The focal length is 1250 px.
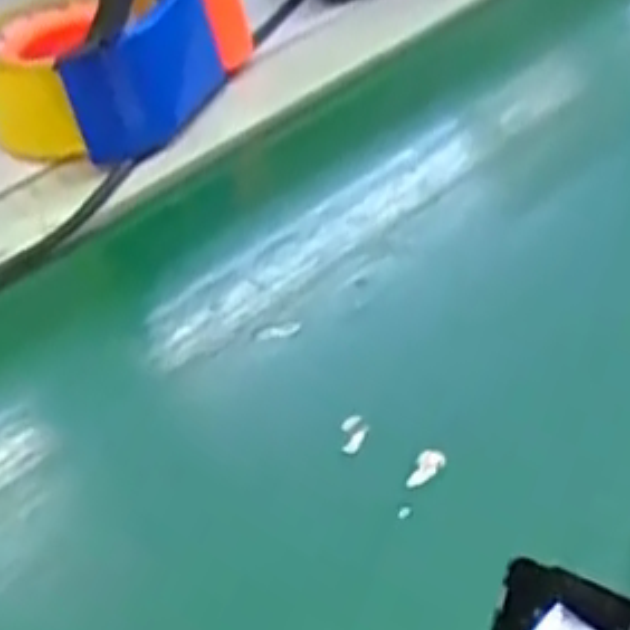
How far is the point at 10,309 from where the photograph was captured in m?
0.67

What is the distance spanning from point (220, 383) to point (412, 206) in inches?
5.75

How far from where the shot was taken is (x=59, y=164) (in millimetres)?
705

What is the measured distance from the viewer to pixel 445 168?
0.71 metres

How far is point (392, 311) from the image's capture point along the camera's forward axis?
64.1 centimetres

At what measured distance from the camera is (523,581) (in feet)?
1.43

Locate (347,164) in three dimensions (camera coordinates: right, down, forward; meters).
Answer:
(0.032, -0.144, 1.226)

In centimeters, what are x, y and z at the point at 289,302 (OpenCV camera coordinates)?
(-1.2, -0.6, 60.5)

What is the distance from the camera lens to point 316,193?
1.24m

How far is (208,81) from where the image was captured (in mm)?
730

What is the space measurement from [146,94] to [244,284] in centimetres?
14.3

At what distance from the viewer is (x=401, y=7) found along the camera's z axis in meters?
1.03

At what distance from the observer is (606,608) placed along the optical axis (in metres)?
0.43

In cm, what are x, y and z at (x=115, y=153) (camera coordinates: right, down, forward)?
(-10.7, -8.6, 70.3)

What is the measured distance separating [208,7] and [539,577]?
406mm

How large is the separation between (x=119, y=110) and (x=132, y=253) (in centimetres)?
7.6

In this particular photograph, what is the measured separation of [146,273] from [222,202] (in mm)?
156
